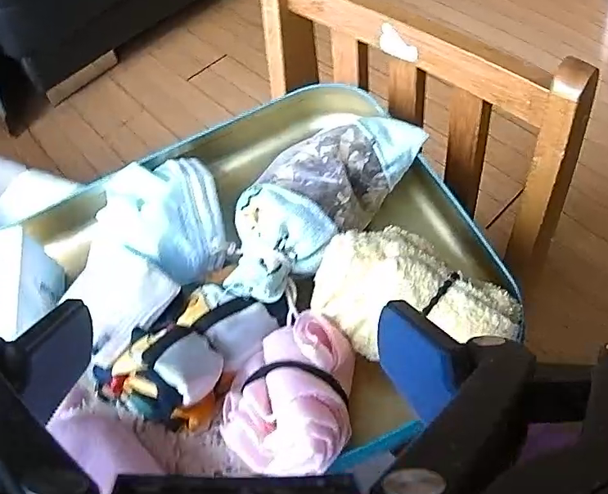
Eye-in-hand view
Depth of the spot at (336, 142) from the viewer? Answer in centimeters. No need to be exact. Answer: 30 centimeters.
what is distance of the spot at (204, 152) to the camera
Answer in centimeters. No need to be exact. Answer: 36 centimeters.
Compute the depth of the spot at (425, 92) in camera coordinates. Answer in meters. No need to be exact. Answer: 0.37 meters.
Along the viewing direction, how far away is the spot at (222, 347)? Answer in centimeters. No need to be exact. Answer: 26 centimeters.
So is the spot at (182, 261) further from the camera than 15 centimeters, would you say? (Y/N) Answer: Y.
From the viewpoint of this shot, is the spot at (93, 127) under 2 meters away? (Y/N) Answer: Y.
